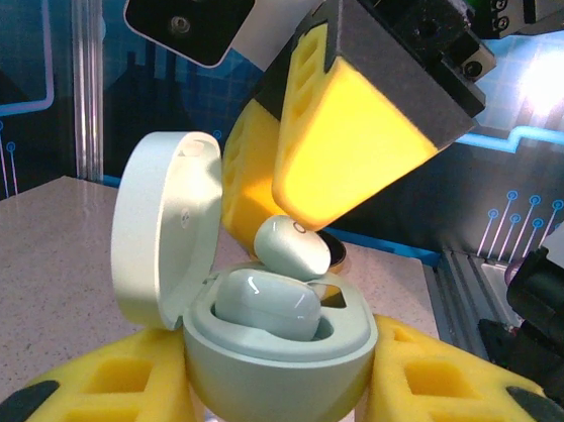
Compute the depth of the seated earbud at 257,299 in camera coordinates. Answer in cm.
7.2 centimetres
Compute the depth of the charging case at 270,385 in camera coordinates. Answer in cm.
6.3 centimetres
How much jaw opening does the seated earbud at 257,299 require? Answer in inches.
0.4 inches
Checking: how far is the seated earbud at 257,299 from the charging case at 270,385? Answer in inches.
0.6 inches
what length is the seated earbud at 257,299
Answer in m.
0.020 metres
